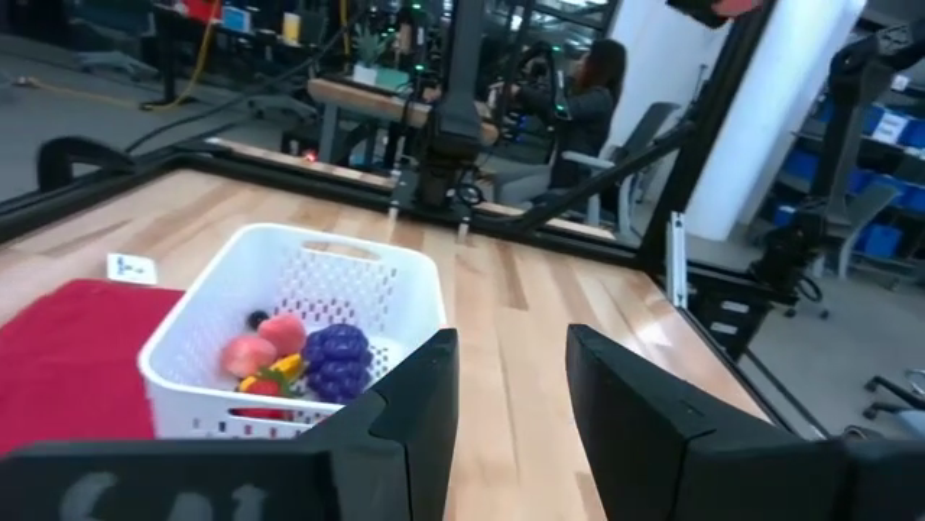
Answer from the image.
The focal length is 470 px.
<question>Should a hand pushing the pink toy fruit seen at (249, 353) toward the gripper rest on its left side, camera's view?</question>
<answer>yes</answer>
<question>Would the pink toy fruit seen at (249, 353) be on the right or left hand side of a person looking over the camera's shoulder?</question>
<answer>left</answer>
